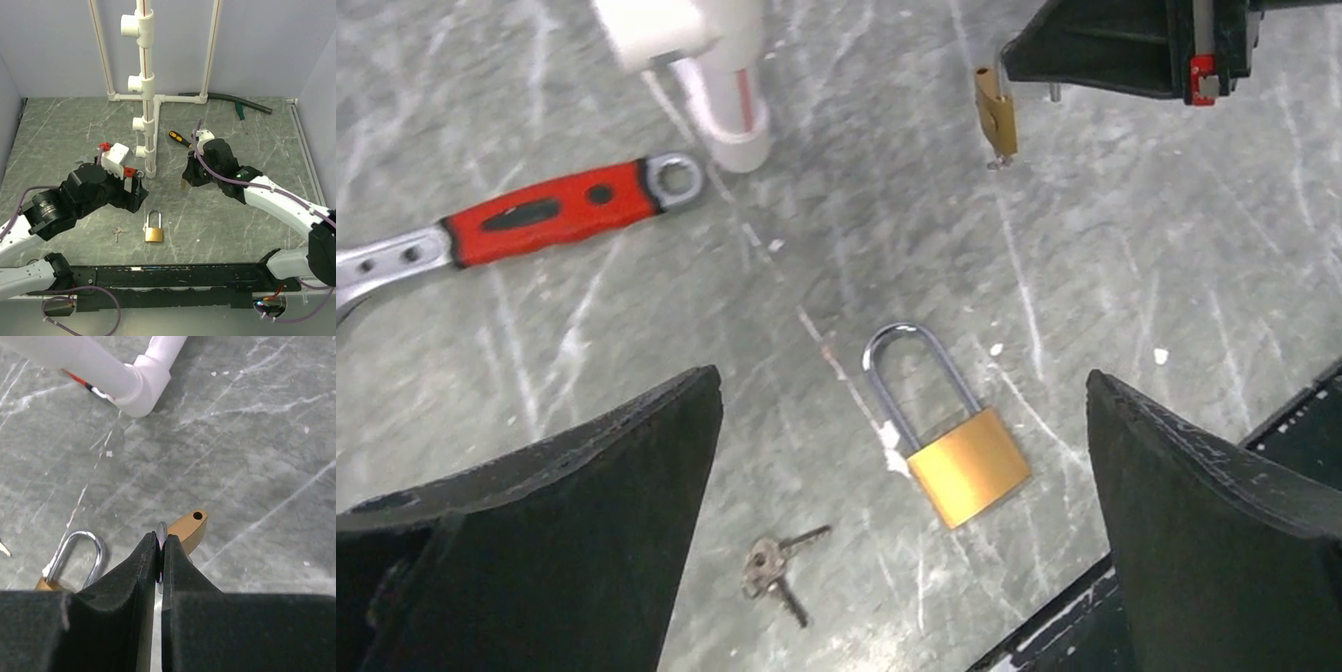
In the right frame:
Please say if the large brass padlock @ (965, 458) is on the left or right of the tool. Right
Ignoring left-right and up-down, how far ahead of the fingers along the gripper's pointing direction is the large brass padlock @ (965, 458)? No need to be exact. 3 inches
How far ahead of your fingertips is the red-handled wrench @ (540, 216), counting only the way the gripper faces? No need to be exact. 7 inches
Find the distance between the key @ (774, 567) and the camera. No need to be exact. 14 inches
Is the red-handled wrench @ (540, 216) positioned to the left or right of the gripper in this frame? Left
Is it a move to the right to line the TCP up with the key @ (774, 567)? No
